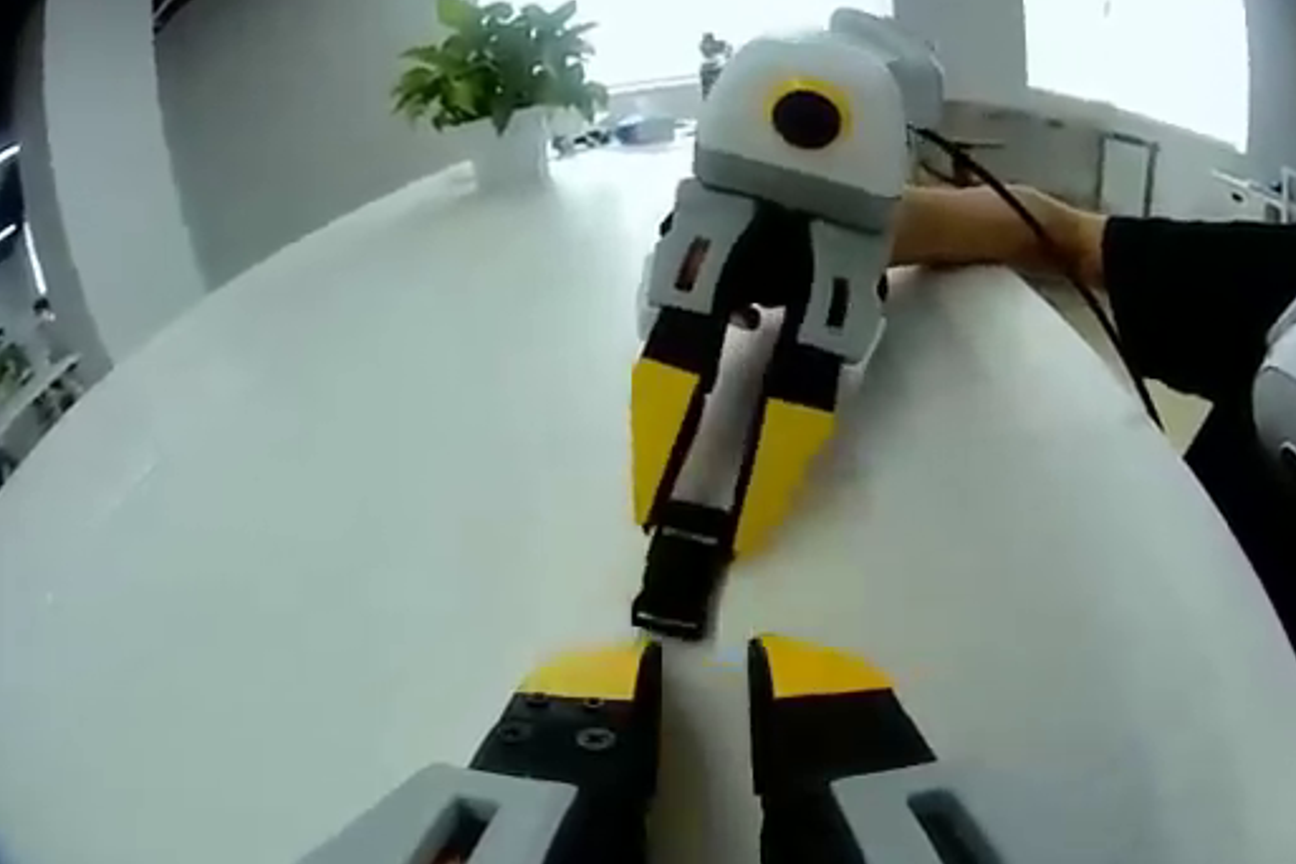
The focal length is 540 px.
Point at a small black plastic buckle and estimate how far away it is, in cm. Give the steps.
Position in the image: (688, 554)
Edge pixels: (647, 560), (718, 579)
Apparent size = sqrt((718 - 647)**2 + (579 - 560)**2) = 73 px
True size ~ 1.9 cm
Distance from the camera = focal length * true size / apparent size = 540 * 1.9 / 73 = 14.1 cm
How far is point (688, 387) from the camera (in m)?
0.160
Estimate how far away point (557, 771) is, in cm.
6.3
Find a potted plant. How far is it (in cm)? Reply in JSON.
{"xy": [506, 61], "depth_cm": 71.0}
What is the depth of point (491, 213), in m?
0.630
